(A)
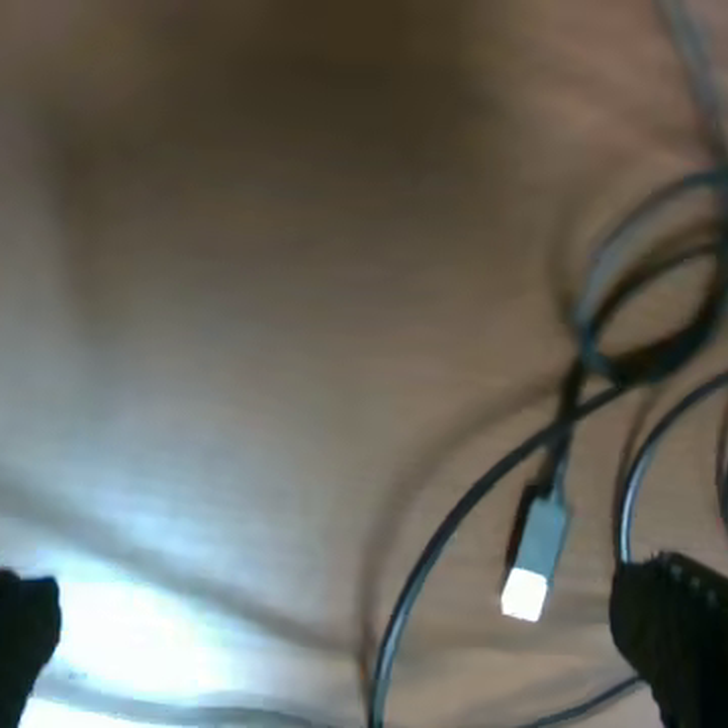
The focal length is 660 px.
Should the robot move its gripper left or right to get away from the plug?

left

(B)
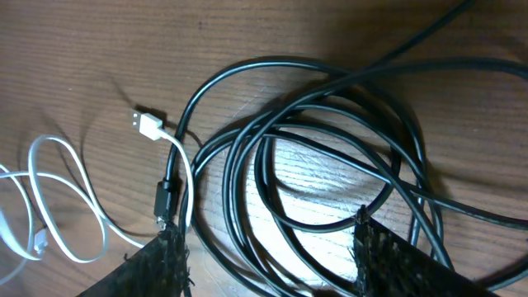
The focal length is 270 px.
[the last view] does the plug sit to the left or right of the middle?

left

